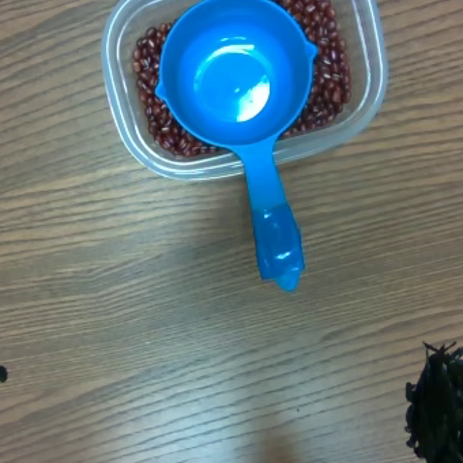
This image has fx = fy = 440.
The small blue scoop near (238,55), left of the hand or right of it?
Right
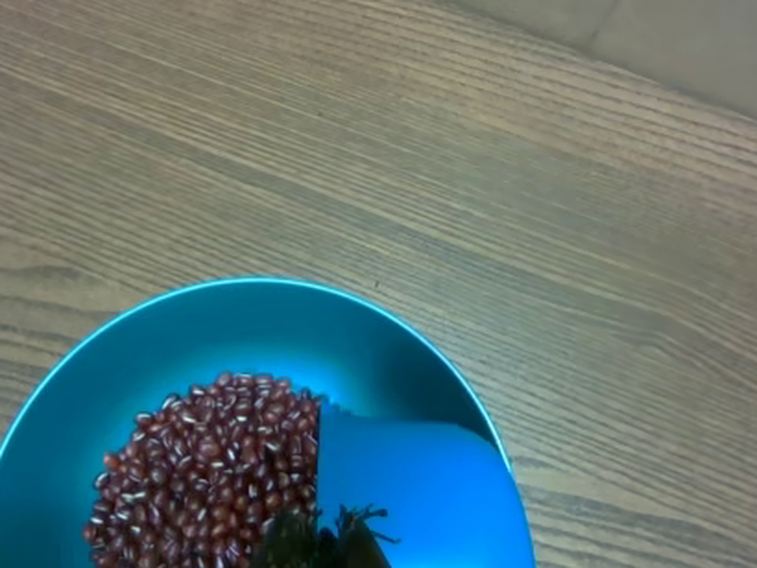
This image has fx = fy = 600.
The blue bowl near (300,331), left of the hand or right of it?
Left
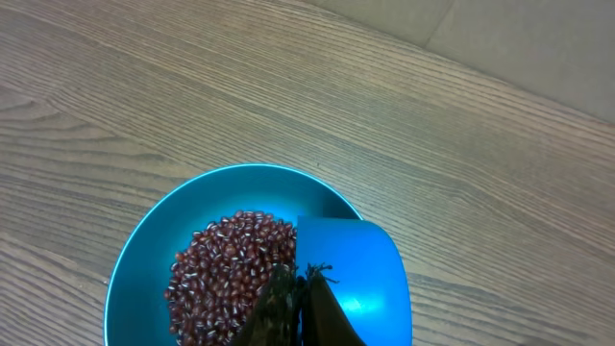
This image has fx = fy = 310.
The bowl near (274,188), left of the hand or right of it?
Left
